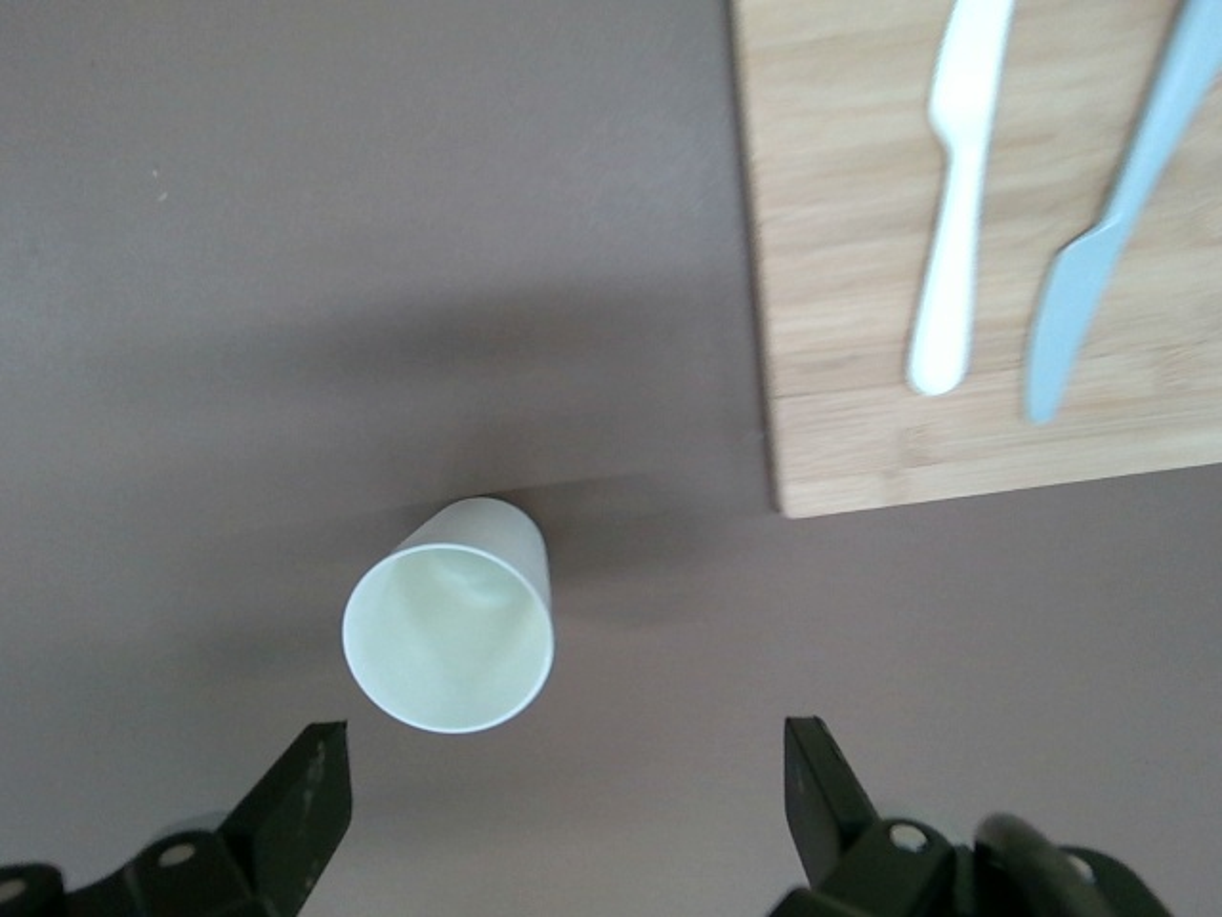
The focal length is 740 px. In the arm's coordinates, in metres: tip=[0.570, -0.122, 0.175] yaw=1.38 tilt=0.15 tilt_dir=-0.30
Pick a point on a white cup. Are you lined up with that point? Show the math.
White cup: at (447, 621)
Going straight down, the gripper lands at: (593, 490)
Offset right in the picture: about -0.063 m
Offset up in the picture: about -0.049 m
Picture right, in the arm's axes = (cos(yaw), sin(yaw)) = (cos(1.38), sin(1.38)) = (0.190, 0.982)
Picture up, in the arm's axes = (-sin(yaw), cos(yaw)) = (-0.982, 0.190)
Move = offset right * picture right + offset up * picture up = -0.063 * (0.190, 0.982) + (-0.049) * (-0.982, 0.190) = (0.036, -0.071) m
Goal = tip + move = (0.570, -0.122) + (0.036, -0.071) = (0.606, -0.193) m
Distance to move = sqrt(0.036^2 + (-0.071)^2) = 0.080 m
Lined up (within 0.02 m)? 0.080 >= 0.02, so no
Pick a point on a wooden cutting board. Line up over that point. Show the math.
Wooden cutting board: at (833, 71)
Going straight down, the gripper lands at: (593, 490)
Offset right in the picture: about 0.095 m
Offset up in the picture: about 0.169 m
Picture right, in the arm's axes = (cos(yaw), sin(yaw)) = (cos(1.38), sin(1.38)) = (0.190, 0.982)
Picture up, in the arm's axes = (-sin(yaw), cos(yaw)) = (-0.982, 0.190)
Move = offset right * picture right + offset up * picture up = 0.095 * (0.190, 0.982) + 0.169 * (-0.982, 0.190) = (-0.148, 0.125) m
Goal = tip + move = (0.570, -0.122) + (-0.148, 0.125) = (0.422, 0.003) m
Distance to move = sqrt((-0.148)^2 + 0.125^2) = 0.194 m
Already lined up (within 0.02 m)? 0.194 >= 0.02, so no
